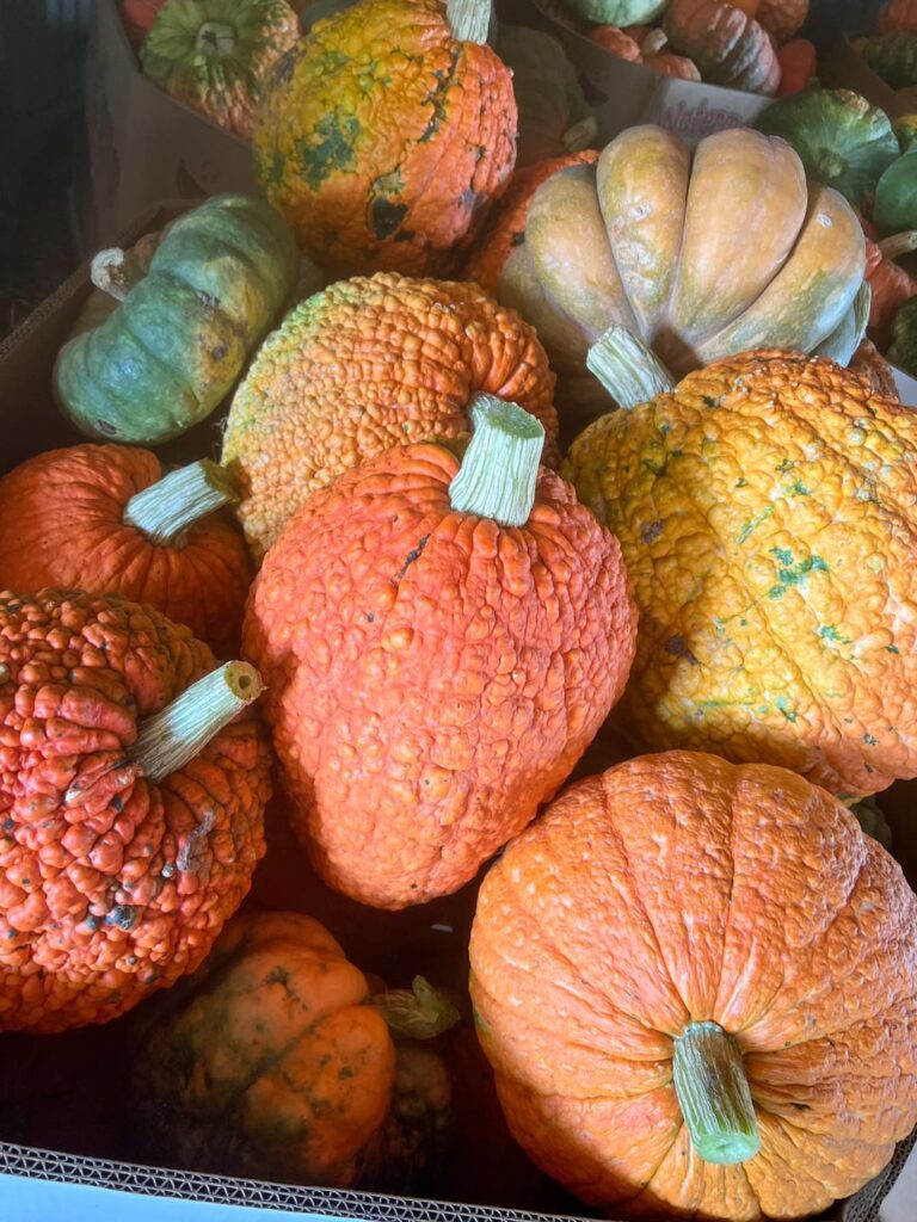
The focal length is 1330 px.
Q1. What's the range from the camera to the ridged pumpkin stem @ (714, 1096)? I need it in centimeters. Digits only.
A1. 66.5

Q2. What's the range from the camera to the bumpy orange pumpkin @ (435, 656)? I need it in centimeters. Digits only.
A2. 70.1

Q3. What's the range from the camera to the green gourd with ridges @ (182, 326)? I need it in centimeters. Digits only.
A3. 92.9

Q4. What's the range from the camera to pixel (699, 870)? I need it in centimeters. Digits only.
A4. 72.8

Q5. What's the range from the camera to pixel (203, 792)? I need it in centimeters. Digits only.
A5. 72.6

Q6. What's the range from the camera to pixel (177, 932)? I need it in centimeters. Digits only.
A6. 71.2

